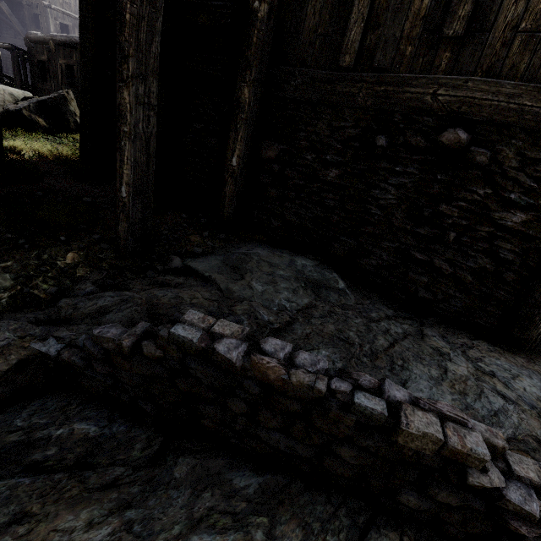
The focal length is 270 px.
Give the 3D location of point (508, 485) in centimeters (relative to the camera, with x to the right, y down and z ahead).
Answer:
(124, 112, 141)

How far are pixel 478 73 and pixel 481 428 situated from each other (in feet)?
12.8

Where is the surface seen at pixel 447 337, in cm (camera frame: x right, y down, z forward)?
(235, 89, 359)

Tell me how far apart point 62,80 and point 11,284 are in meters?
15.7

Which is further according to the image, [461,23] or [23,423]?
[461,23]

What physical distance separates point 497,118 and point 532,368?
3.03 m

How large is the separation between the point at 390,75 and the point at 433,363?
146 inches

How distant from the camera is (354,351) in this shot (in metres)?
2.96

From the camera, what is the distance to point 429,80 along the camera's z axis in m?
3.44

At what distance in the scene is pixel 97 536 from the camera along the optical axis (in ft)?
4.48

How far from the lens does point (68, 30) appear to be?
2306 centimetres

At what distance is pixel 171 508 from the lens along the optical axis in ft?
5.02

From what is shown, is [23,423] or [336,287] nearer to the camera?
[23,423]

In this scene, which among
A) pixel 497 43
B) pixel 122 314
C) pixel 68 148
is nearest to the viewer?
pixel 122 314

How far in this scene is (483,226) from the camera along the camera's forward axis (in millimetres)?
3564

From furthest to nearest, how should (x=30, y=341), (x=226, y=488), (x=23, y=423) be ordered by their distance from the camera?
(x=30, y=341), (x=23, y=423), (x=226, y=488)

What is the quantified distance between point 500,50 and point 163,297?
4.80 metres

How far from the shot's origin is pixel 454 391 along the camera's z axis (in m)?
2.72

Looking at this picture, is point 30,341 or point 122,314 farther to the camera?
point 122,314

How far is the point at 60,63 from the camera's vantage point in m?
12.9

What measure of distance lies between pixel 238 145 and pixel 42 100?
8.99 metres

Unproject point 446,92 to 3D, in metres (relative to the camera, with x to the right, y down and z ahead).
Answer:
(2.20, -2.23, 3.38)

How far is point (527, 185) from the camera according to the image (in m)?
3.27
